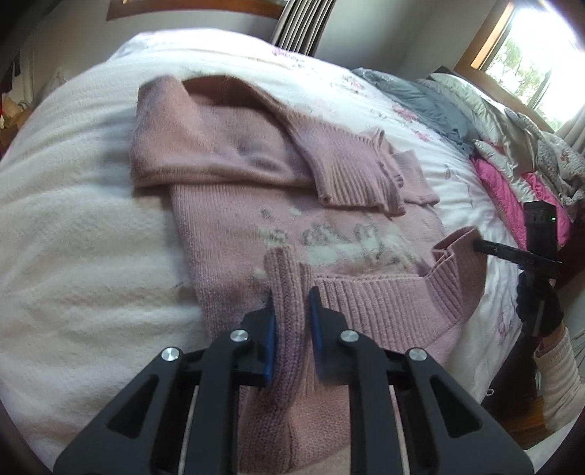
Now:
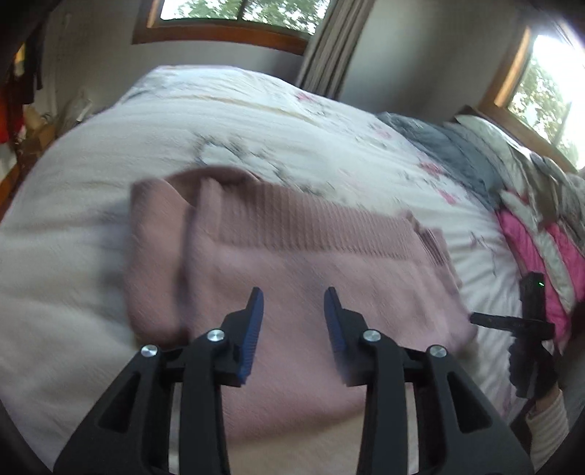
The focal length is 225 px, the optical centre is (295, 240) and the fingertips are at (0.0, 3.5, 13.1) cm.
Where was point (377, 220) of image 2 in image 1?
[351, 133]
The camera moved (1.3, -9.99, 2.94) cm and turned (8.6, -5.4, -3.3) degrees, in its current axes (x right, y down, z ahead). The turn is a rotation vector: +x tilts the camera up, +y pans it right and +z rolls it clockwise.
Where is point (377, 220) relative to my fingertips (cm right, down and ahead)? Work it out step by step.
Same point in image 1: (351, 133)
Lens distortion: too large to triangulate
Depth by eye ≈ 31.2 cm
Right of the camera ≈ 12.0 cm
Down from the camera ≈ -2.8 cm
From the fingertips = (right, down, depth) - fingertips = (12.0, -2.8, 31.2) - (0.0, 3.5, 13.1) = (12.0, -6.3, 18.1) cm
Between the fingers? no
